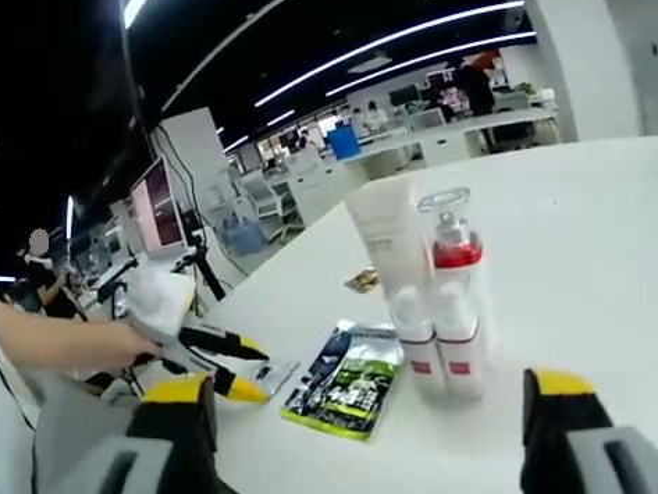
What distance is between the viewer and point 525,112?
7.231 feet

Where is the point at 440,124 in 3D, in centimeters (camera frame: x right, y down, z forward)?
(133.8, -153.0, 320.4)

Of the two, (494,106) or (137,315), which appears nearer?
(137,315)

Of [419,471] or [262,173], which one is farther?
[262,173]

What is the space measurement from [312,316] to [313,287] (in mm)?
100

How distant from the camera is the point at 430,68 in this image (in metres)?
4.496

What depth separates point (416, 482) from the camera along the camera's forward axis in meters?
0.159

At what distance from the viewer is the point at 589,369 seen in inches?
6.25

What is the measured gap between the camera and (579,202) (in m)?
0.394

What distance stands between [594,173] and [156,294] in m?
0.862

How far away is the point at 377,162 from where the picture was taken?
338.8 cm

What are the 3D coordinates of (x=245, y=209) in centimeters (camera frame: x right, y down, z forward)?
(-112.3, -49.6, 378.6)

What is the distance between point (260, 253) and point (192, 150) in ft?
6.714

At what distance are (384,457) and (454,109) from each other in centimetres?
435.6

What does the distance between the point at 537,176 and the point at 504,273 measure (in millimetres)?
450

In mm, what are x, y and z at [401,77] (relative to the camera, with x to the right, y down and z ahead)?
(1267, -3213, 4722)

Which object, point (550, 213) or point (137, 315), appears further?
point (550, 213)

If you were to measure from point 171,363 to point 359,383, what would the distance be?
0.682 feet

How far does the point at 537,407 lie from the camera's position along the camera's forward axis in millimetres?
65

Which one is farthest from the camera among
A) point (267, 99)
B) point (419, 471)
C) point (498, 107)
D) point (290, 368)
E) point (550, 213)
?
point (267, 99)

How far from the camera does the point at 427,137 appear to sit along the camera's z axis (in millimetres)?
2270

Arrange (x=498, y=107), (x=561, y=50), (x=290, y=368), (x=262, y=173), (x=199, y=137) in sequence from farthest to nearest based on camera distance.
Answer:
(x=199, y=137) → (x=262, y=173) → (x=498, y=107) → (x=561, y=50) → (x=290, y=368)

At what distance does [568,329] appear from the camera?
20.8cm
